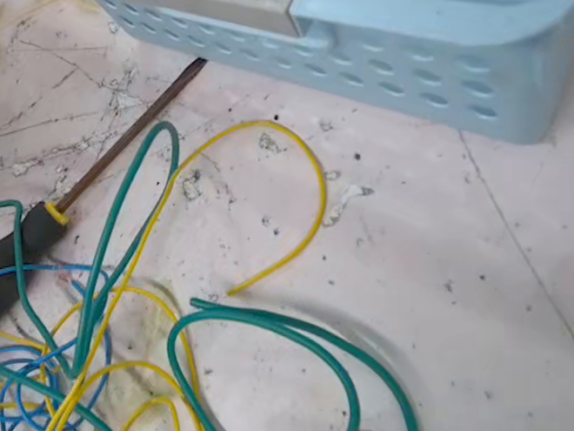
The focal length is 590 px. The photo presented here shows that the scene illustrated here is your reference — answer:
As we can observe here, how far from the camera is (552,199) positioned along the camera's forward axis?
20.8 cm

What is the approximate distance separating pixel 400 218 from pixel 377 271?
19 mm

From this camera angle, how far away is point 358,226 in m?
0.224

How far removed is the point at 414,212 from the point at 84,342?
136 mm

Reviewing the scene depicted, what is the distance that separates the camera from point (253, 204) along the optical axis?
0.789 feet

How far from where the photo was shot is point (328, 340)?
0.700 ft

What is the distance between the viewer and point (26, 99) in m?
0.307

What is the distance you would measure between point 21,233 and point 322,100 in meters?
0.145

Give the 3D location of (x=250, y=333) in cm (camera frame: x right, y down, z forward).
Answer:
(-1.5, 4.0, 22.5)

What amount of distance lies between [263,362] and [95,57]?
0.583ft

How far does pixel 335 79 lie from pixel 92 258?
0.129 metres

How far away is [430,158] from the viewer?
22.4cm

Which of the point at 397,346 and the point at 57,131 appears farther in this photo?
the point at 57,131

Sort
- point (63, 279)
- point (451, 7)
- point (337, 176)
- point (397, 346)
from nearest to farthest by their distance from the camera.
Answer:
point (451, 7), point (397, 346), point (337, 176), point (63, 279)

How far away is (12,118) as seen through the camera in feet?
1.001

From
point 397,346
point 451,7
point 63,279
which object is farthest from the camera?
point 63,279

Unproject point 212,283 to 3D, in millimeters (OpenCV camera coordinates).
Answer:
(-31, 24, 236)

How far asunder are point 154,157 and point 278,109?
0.061m

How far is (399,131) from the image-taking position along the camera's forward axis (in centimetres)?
23.1

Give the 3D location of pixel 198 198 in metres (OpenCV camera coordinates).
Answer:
(-0.039, -0.007, 0.249)

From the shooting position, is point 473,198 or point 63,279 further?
point 63,279

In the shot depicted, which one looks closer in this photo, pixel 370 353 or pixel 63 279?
pixel 370 353

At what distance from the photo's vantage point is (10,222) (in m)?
0.280
